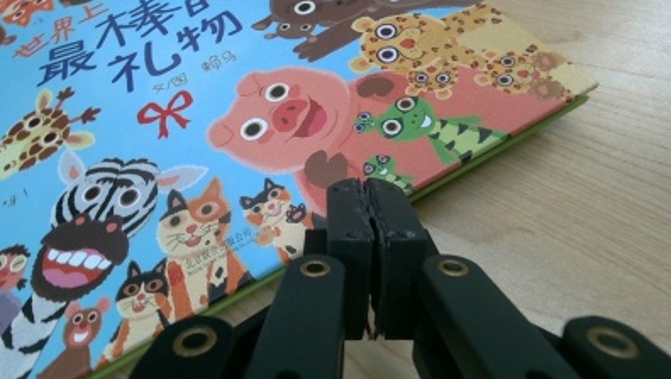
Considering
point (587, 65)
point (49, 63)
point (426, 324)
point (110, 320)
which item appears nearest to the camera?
point (426, 324)

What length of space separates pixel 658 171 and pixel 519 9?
0.095 m

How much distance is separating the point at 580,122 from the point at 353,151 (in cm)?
9.1

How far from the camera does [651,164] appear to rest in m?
0.125

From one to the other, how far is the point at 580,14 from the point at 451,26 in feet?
0.243

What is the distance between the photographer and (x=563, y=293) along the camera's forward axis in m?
0.110

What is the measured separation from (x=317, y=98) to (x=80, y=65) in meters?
0.126

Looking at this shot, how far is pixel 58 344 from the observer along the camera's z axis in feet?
0.350

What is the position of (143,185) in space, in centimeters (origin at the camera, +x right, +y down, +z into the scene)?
(-6.3, -0.1, 12.0)

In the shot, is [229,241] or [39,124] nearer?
[229,241]

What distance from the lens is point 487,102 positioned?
4.53 inches

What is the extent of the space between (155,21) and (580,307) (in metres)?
0.211

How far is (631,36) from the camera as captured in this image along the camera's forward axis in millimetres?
153

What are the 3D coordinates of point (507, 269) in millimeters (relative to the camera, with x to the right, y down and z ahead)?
(54, 25, 116)

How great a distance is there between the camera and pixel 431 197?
133mm

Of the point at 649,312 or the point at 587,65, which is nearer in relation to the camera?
the point at 649,312

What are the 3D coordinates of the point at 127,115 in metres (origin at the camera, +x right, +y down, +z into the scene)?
(-0.086, -0.030, 0.150)

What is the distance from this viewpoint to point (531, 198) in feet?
0.414

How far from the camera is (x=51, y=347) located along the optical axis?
0.339 feet

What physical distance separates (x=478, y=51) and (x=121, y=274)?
0.433 feet

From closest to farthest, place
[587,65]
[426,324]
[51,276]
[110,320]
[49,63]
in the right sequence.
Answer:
[426,324], [110,320], [51,276], [587,65], [49,63]

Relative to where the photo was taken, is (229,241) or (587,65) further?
(587,65)

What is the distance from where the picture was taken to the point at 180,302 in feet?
0.308
